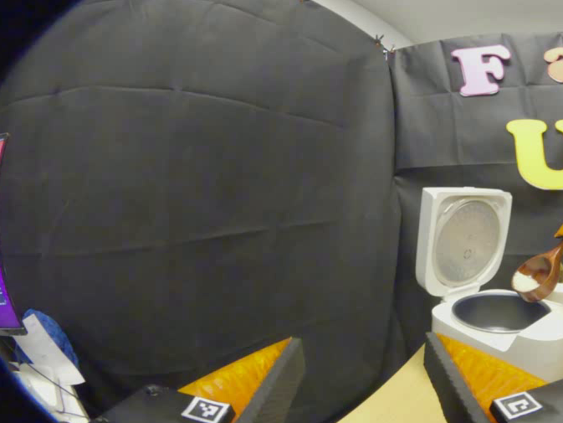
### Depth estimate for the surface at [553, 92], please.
55.0 cm

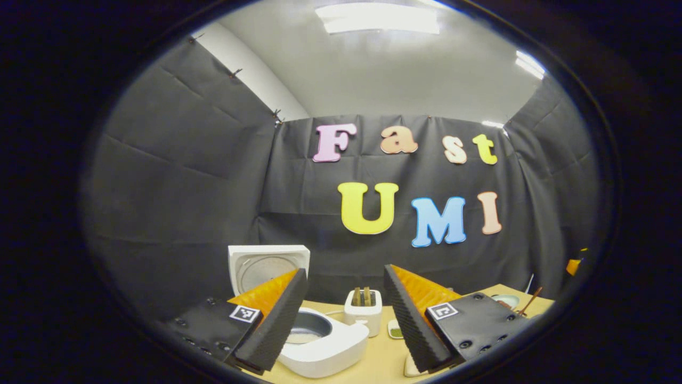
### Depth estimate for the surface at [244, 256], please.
36.6 cm

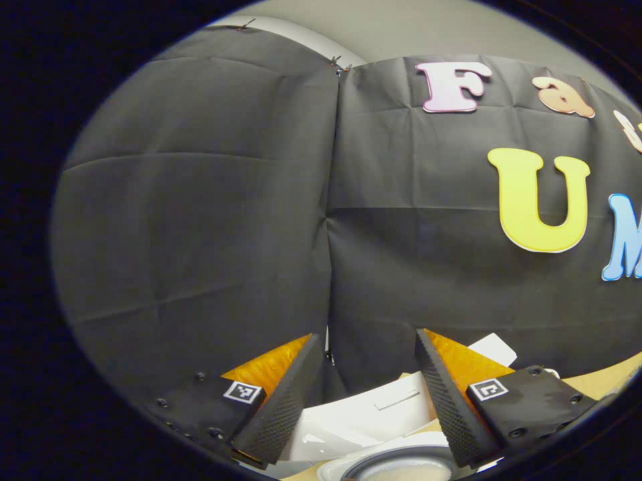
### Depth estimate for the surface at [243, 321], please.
56.3 cm

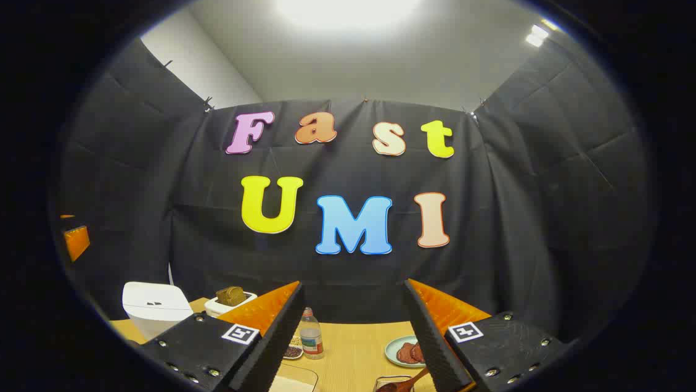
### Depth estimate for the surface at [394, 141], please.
101.4 cm

